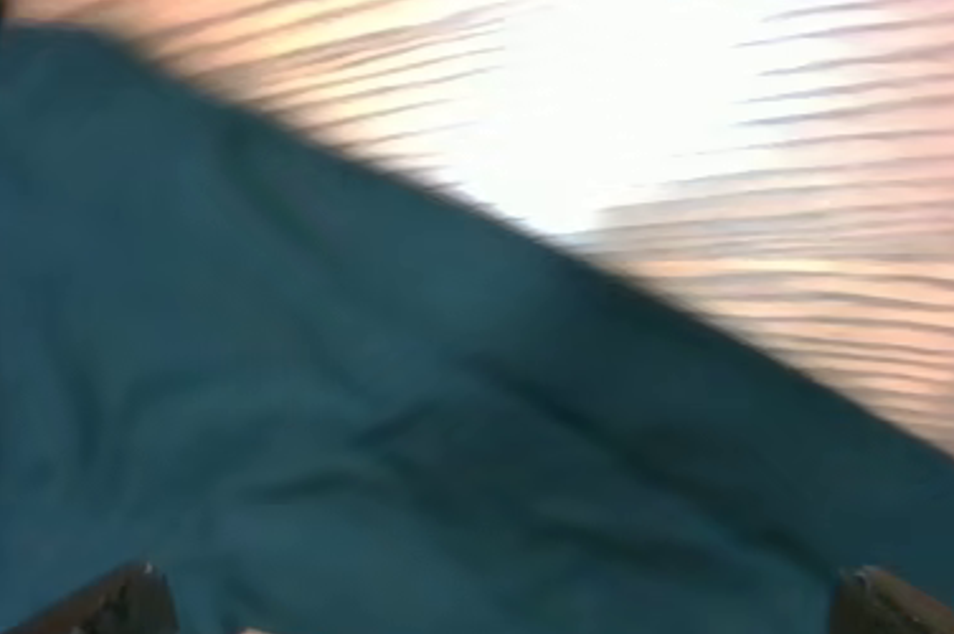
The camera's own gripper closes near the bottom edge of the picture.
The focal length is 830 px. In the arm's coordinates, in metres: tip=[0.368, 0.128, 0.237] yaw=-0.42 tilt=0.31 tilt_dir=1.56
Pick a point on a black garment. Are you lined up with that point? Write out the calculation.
Black garment: pixel (204, 358)
Spot straight below the gripper: (576, 312)
Error right in the image ~ -0.162 m
Error up in the image ~ -0.025 m
Image right, in the arm's axes = (cos(yaw), sin(yaw)) = (cos(-0.42), sin(-0.42)) = (0.913, -0.408)
Image up, in the arm's axes = (-sin(yaw), cos(yaw)) = (0.408, 0.913)
Move = error right * image right + error up * image up = -0.162 * (0.913, -0.408) + (-0.025) * (0.408, 0.913) = (-0.158, 0.043) m
New position = tip + move = (0.368, 0.128) + (-0.158, 0.043) = (0.210, 0.171) m
Distance to move = sqrt((-0.158)**2 + 0.043**2) = 0.164 m
Lined up (within 0.02 m)? 0.164 >= 0.02, so no
